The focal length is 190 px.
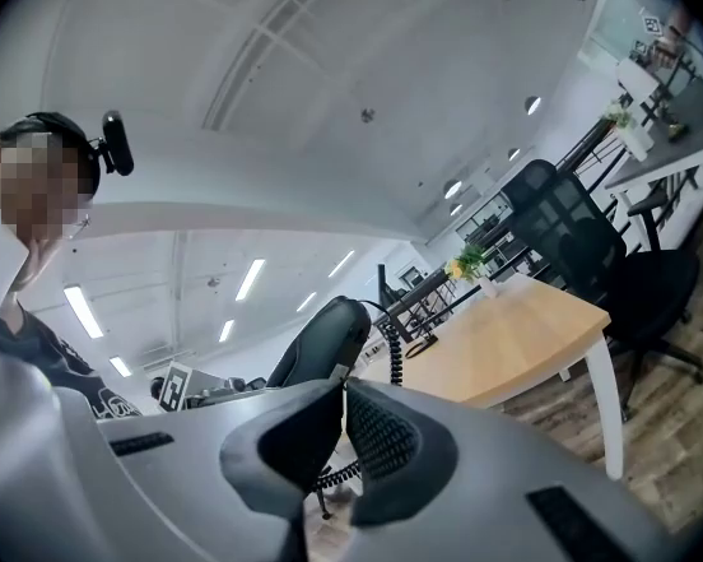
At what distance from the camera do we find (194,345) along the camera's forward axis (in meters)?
3.834

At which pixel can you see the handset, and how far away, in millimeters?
(316,342), 171 millimeters

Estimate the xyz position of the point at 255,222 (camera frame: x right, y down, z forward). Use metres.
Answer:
(-0.742, -0.455, 1.364)

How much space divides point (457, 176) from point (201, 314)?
752.6cm

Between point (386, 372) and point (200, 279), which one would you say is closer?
point (386, 372)

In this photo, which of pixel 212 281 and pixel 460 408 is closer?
pixel 460 408

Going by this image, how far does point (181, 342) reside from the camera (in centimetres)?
362.6

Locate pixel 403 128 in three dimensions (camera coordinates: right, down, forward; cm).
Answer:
(89.2, -261.9, 274.5)

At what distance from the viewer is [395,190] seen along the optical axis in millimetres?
4065

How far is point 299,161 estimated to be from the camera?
238.9 centimetres

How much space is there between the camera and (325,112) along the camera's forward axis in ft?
6.558

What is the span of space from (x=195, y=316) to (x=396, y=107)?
18.193ft

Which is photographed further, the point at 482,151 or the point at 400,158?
the point at 482,151

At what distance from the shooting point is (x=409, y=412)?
0.224 feet

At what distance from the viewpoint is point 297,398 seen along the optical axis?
78 mm

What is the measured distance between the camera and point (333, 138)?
2.380 meters

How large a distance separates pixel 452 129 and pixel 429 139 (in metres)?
0.663

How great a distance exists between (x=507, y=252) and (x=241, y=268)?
23.557 ft
